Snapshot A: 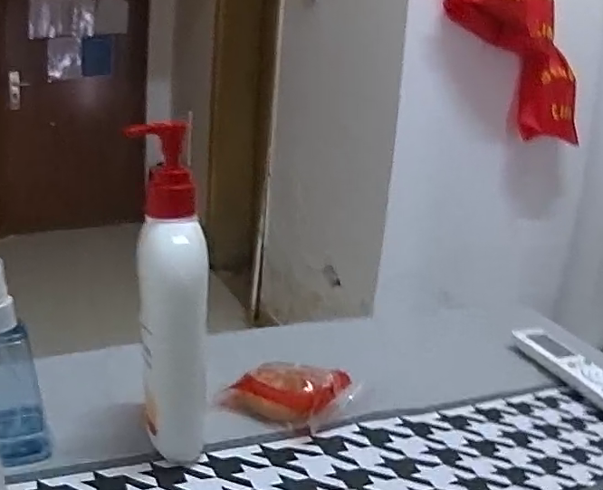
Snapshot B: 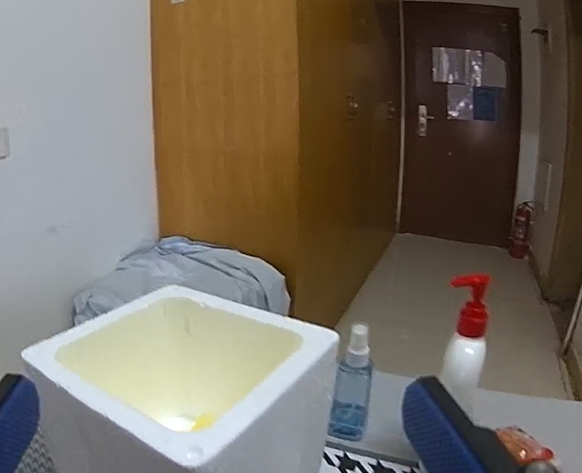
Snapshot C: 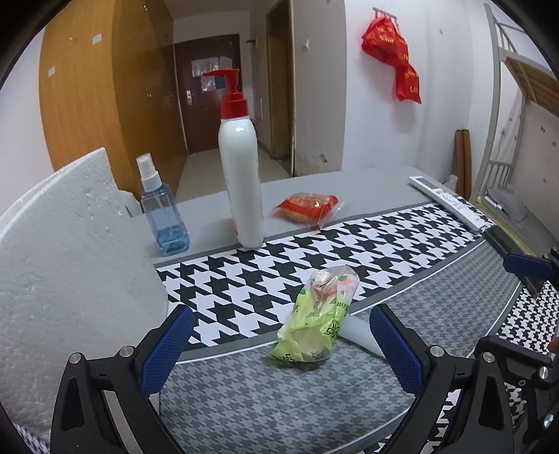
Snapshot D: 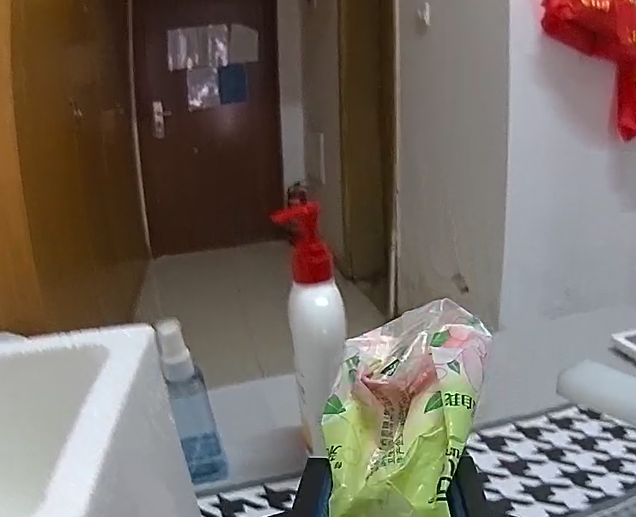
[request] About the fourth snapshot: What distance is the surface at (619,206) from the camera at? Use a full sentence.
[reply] As far as I can tell, the surface at (619,206) is 1.46 m from the camera.
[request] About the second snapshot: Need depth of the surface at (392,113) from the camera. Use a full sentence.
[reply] The surface at (392,113) is at a depth of 3.22 m.
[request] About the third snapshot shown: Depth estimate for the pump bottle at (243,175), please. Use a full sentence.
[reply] The z-distance from the camera to the pump bottle at (243,175) is 0.19 m.
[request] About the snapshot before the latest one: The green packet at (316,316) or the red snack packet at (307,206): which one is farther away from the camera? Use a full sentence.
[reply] From the camera's viewpoint, the farther of the green packet at (316,316) and the red snack packet at (307,206) is the red snack packet.
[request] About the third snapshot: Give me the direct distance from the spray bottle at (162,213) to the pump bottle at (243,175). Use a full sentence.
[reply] The pump bottle at (243,175) lies at a distance from the spray bottle at (162,213) of about 0.11 m.
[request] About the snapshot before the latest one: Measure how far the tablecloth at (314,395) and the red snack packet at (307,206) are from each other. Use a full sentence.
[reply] As the crow flies, the tablecloth at (314,395) to the red snack packet at (307,206) is 0.22 m.
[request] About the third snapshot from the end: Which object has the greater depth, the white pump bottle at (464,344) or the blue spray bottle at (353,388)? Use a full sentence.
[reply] Comparing the blue spray bottle at (353,388) and the white pump bottle at (464,344), the more distant object is the blue spray bottle.
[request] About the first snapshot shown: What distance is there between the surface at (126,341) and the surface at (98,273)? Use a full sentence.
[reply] The actual distance between the surface at (126,341) and the surface at (98,273) is close to 0.85 m.
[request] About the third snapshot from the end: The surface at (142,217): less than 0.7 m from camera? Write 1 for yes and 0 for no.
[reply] 0
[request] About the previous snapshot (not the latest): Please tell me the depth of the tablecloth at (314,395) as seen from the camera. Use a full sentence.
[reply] From where the picture was taken, the tablecloth at (314,395) is about 0.13 m away.
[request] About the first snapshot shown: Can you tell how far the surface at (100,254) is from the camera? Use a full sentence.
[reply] The picture puts the surface at (100,254) at a depth of 3.05 m.
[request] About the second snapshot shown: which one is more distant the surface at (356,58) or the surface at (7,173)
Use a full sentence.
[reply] Of the surface at (356,58) and the surface at (7,173), the more distant from the viewpoint is the surface at (356,58).
